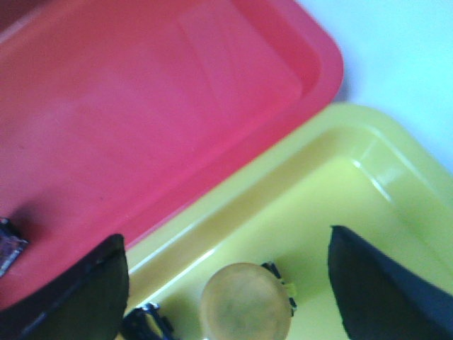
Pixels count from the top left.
Left or right of the gripper: the yellow tray near (368, 178)? Right, judging by the image.
Check the distance from my fingertips to the red tray near (142, 106). I estimate 184 mm.
From the wrist camera's point of view, how high or low is the yellow button near (244, 301) relative to the gripper's aim? Jog 36 mm down.
How far is it, along the gripper's heading, from the fingertips to the yellow tray near (368, 178)? Still 106 mm.
Give me the depth of the yellow button near (244, 301). Somewhere near 148 mm.
